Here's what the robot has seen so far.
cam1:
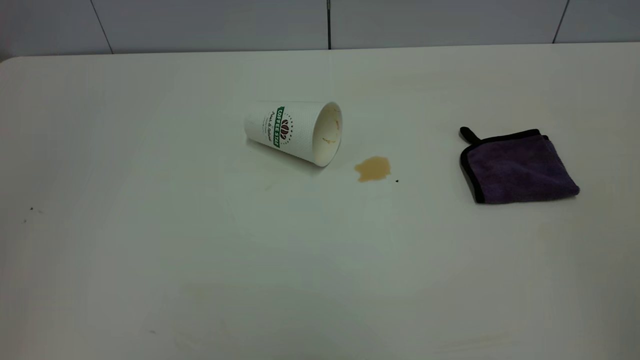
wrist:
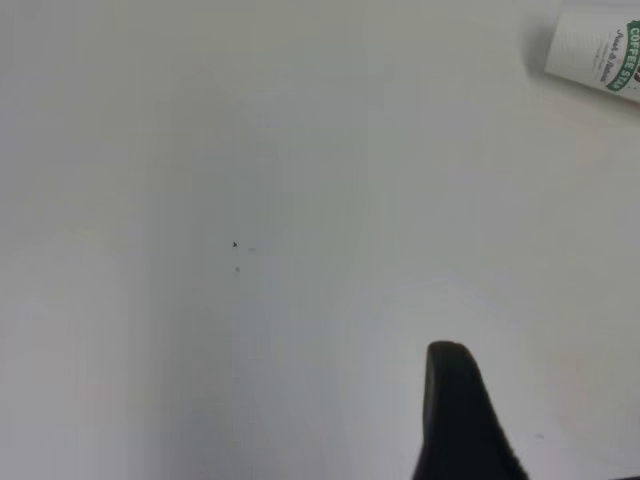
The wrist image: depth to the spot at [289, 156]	52 cm
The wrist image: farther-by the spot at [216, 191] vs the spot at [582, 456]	8 cm
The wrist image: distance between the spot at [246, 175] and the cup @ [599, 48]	30 cm
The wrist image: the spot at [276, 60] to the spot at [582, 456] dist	41 cm
